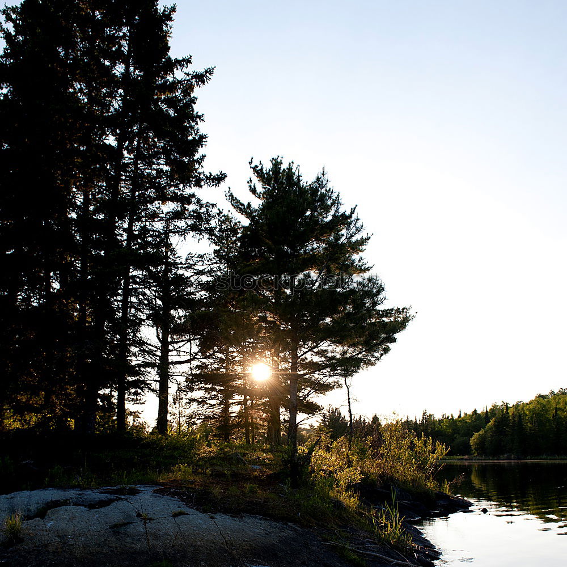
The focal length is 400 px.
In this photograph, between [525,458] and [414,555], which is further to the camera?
[525,458]

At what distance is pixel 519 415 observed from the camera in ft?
261

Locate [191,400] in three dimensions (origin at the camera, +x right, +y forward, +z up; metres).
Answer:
(-5.69, 24.70, -7.24)

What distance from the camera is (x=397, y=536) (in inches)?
386

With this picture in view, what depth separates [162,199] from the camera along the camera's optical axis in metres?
16.5

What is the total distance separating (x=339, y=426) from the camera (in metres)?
29.2

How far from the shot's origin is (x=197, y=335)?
62.7 ft

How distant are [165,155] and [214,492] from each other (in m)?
13.3

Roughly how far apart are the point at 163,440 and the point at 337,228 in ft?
42.4

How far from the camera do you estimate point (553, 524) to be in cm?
1535

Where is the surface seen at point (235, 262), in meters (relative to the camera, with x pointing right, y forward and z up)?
(-2.25, 18.77, 0.97)

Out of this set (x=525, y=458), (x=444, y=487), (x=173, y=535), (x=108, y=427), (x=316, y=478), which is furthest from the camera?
(x=525, y=458)

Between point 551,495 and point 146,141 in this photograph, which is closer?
point 146,141

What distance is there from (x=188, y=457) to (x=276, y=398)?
35.2ft

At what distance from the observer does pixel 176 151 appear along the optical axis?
1691 centimetres

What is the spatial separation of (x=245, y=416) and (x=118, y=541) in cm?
1940

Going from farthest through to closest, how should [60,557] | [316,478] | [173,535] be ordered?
[316,478] → [173,535] → [60,557]

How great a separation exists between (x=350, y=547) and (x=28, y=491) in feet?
20.6

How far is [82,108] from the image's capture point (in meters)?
13.5

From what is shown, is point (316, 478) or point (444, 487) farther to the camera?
point (444, 487)

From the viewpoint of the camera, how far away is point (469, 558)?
1096 cm

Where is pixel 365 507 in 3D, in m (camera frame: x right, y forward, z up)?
(2.78, 13.49, -7.55)

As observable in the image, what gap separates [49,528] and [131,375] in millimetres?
8254
